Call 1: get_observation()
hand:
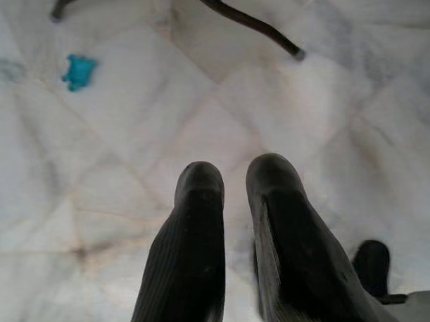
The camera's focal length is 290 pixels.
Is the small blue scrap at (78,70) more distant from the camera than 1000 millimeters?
No
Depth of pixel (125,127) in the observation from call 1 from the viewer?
711 millimeters
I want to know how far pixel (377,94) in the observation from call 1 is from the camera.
671 millimeters
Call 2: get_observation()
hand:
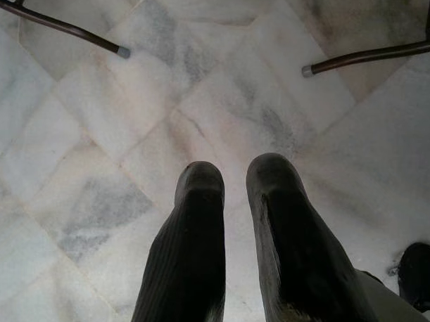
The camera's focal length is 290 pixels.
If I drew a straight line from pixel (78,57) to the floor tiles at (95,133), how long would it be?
211 millimeters
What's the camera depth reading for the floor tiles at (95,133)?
736 millimeters
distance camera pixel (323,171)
650 millimeters
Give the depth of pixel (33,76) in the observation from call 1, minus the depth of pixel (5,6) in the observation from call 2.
155 millimeters
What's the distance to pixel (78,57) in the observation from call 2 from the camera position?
763 millimeters
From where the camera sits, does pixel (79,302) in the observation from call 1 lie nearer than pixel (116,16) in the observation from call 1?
Yes
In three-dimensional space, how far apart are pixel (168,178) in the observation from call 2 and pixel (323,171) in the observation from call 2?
359 millimeters
